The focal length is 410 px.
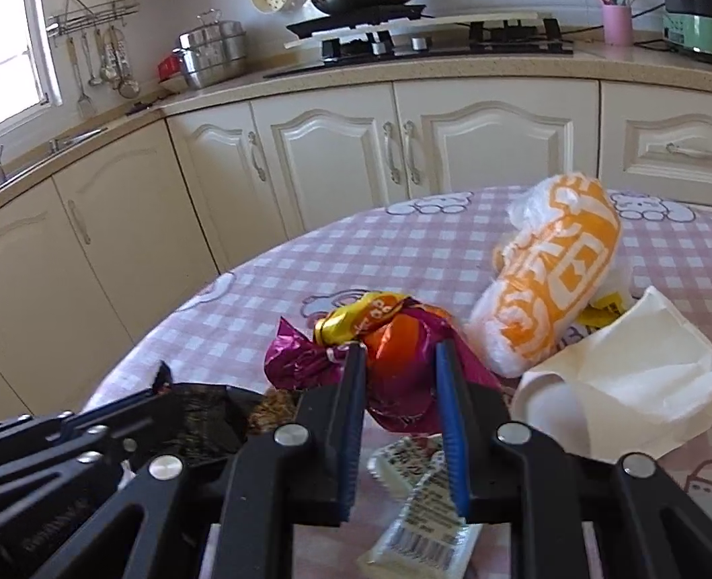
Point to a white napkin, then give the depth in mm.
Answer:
(629,387), 129 mm

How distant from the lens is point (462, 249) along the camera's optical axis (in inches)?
11.79

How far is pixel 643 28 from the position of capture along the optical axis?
0.770 m

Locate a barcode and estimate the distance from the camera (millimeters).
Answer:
(427, 535), 139 millimeters

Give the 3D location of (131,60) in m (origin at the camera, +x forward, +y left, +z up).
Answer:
(1.441, 1.035, 0.976)

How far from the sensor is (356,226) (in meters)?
0.361

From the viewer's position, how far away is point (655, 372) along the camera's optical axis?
0.428ft

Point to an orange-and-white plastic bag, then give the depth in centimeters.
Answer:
(555, 293), 16.6 centimeters

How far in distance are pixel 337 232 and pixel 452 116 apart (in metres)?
0.512

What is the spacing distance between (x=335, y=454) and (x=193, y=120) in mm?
1235

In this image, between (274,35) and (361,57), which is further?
(274,35)

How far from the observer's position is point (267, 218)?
1.180 meters

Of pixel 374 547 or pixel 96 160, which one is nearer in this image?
pixel 374 547

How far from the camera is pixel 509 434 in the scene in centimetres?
7.9

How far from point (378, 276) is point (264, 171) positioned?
87.8 centimetres

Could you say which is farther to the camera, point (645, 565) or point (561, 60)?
point (561, 60)

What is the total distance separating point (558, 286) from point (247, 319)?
7.96 inches

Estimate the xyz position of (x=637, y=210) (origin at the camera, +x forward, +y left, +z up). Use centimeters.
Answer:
(28.9, -23.8, 6.3)

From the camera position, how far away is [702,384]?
12.0 cm

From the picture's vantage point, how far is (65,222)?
0.932 metres
